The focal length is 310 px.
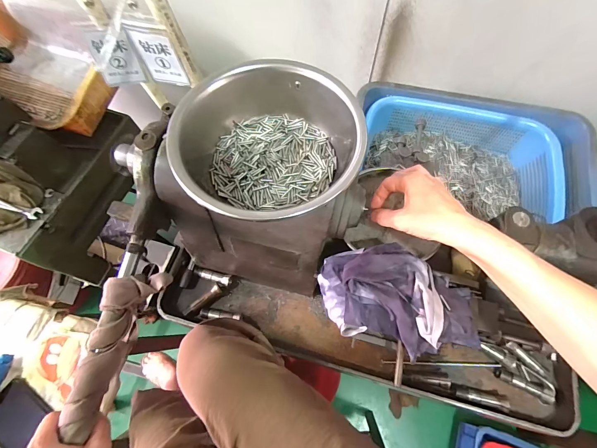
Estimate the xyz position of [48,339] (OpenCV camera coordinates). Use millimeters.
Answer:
(-445, 207, 545)

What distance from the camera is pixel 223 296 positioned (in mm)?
567

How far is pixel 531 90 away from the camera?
24.15 inches

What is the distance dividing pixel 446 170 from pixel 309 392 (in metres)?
0.461

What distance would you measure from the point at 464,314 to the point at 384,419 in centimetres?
92.8

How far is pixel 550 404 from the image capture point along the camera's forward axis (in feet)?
1.566

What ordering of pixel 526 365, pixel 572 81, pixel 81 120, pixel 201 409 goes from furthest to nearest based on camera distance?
1. pixel 81 120
2. pixel 572 81
3. pixel 526 365
4. pixel 201 409

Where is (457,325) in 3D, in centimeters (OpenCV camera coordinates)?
(16.5, 10.5, 31.7)

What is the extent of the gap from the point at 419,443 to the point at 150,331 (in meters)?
1.045

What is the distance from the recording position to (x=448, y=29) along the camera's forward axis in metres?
0.575

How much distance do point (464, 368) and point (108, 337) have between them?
531 millimetres

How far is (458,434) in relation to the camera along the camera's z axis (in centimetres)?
102.6

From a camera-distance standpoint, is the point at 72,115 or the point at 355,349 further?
the point at 72,115

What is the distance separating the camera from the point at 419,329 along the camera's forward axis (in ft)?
1.027

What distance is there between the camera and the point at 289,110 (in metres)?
0.348

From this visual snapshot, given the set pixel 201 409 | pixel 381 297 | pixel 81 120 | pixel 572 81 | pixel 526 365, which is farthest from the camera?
pixel 81 120

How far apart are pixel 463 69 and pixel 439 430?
3.627 feet

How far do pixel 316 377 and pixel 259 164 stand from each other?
2.117 ft

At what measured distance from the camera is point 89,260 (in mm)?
753

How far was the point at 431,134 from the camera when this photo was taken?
2.057ft

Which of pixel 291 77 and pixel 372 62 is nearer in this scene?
pixel 291 77

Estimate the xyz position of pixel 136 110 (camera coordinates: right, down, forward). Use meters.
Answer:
(-0.394, -0.276, 0.746)

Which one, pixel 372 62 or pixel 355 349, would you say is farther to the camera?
pixel 372 62
